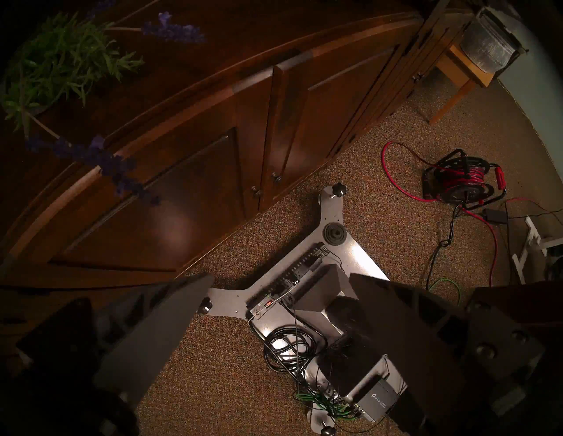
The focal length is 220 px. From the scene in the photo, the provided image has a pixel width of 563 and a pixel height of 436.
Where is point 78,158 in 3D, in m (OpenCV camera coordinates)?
(-0.187, -0.056, 0.164)

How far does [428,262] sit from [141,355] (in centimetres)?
125.7

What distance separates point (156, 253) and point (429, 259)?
3.912 ft

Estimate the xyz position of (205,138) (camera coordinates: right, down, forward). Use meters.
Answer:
(-0.090, -0.096, 0.247)

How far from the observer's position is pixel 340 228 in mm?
889

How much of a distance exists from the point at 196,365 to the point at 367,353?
654 mm

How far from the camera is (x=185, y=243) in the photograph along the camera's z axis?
0.523 m

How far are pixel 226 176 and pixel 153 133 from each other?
186 mm

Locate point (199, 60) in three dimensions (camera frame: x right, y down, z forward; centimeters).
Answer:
(-8.8, -17.0, 20.5)

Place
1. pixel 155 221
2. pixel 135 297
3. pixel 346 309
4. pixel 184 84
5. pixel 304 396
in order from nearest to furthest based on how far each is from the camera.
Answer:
1. pixel 135 297
2. pixel 184 84
3. pixel 155 221
4. pixel 346 309
5. pixel 304 396

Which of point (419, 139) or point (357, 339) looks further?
point (419, 139)

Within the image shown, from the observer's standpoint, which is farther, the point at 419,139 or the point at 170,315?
the point at 419,139

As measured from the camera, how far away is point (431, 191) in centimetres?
109.3

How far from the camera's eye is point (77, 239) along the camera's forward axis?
21.4 cm

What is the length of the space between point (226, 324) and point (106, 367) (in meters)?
0.894

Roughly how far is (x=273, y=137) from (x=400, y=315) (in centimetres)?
35.1

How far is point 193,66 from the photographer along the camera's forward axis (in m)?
0.202

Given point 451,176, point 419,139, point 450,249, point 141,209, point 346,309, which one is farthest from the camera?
point 419,139

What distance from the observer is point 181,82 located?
19.5 centimetres

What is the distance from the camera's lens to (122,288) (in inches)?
17.73

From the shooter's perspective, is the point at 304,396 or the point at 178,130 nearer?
the point at 178,130

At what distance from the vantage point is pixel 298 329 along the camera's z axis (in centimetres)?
76.8

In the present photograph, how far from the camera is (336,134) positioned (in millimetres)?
656
